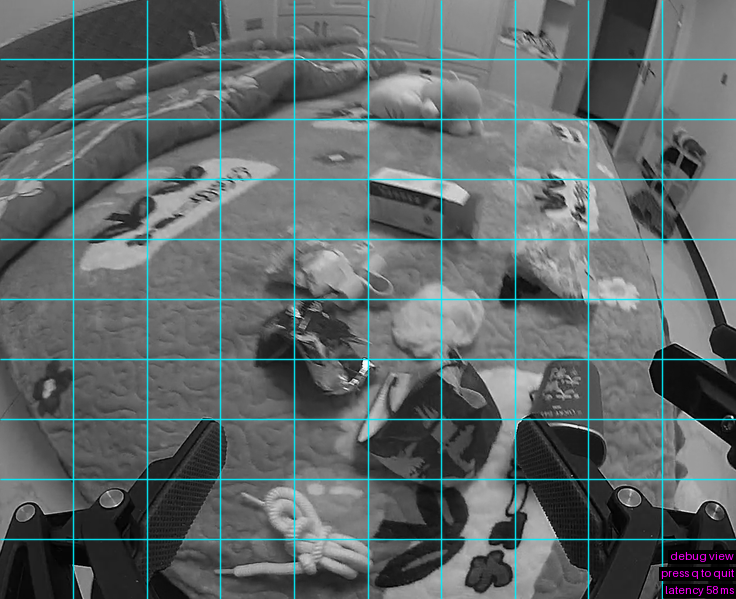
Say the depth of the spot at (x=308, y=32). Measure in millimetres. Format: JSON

{"answer_mm": 2100}

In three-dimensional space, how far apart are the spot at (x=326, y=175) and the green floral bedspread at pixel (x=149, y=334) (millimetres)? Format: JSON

{"answer_mm": 380}

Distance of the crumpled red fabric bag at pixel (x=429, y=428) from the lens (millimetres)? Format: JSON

{"answer_mm": 205}

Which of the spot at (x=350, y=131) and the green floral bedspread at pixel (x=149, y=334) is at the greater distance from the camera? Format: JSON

{"answer": "spot at (x=350, y=131)"}

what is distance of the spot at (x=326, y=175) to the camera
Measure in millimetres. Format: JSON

{"answer_mm": 564}

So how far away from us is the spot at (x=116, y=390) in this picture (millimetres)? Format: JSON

{"answer_mm": 263}

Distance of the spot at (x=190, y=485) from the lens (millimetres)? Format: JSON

{"answer_mm": 84}

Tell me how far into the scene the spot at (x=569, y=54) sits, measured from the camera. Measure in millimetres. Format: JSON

{"answer_mm": 2516}

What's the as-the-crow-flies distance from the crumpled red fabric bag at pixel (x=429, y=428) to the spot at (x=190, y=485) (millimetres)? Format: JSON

{"answer_mm": 152}

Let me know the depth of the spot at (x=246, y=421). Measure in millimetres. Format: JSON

{"answer_mm": 260}

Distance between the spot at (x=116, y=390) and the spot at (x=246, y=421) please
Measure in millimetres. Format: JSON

{"answer_mm": 136}

